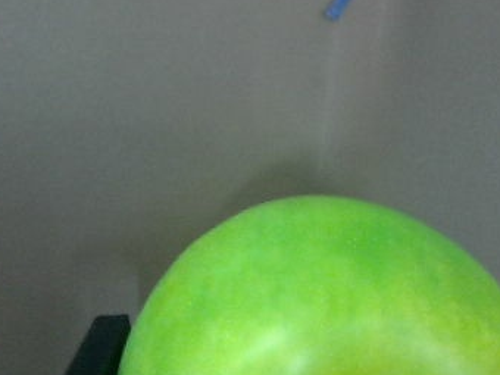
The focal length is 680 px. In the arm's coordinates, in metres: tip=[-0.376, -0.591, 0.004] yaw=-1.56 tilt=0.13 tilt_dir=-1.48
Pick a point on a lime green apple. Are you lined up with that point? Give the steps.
Lime green apple: at (322, 316)
Where the gripper would land: (315, 324)
Offset right in the image ≈ -0.010 m
Offset up in the image ≈ 0.027 m
Image right, in the arm's axes = (cos(yaw), sin(yaw)) = (cos(-1.56), sin(-1.56)) = (0.011, -1.000)
Image up, in the arm's axes = (-sin(yaw), cos(yaw)) = (1.000, 0.011)
Move = offset right × image right + offset up × image up = -0.010 × (0.011, -1.000) + 0.027 × (1.000, 0.011) = (0.027, 0.010) m
New position = tip + move = (-0.376, -0.591) + (0.027, 0.010) = (-0.349, -0.581) m
Length of the move = √(0.027² + 0.010²) = 0.029 m
Lined up (within 0.02 m)? 0.029 ≥ 0.02, so no
